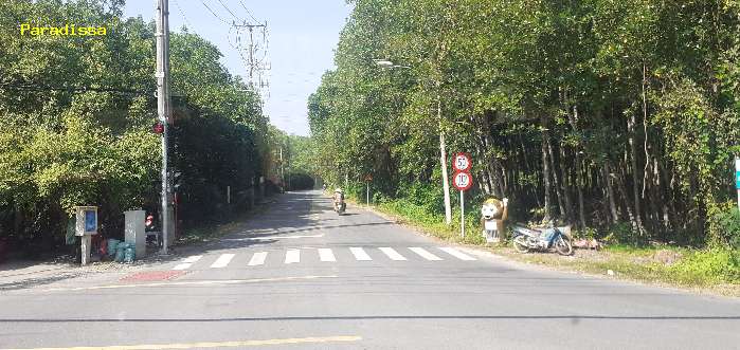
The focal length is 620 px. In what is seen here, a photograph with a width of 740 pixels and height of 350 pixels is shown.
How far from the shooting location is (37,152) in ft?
58.9

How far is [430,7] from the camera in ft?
77.8

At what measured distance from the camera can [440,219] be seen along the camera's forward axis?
30500 millimetres

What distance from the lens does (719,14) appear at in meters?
15.6

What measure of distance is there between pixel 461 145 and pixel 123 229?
14707mm

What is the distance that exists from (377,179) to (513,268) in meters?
34.7

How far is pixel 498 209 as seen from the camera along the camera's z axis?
70.1 ft

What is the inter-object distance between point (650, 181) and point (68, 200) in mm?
18735

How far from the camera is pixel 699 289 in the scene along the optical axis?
12109mm

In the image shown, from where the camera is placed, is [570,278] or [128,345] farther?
[570,278]

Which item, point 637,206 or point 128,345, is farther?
point 637,206

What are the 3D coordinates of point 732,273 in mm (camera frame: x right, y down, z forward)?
(7800, 2121, 13414)

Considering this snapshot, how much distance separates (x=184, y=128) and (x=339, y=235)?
10.5m

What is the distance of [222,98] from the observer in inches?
1405

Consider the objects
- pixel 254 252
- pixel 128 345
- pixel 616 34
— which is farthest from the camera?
pixel 254 252

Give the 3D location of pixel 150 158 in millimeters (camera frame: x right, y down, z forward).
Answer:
(-7512, -581, 21344)

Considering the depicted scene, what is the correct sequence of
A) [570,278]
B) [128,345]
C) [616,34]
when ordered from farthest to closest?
[616,34]
[570,278]
[128,345]

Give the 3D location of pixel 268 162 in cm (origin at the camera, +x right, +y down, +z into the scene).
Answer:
(-1024, -128, 6275)

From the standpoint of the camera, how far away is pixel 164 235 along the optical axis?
20.3 m

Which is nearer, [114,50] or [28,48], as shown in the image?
[28,48]

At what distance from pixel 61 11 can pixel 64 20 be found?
48.2 inches

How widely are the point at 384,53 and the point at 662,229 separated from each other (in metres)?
16.3

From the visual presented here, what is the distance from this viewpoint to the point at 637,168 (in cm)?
2228
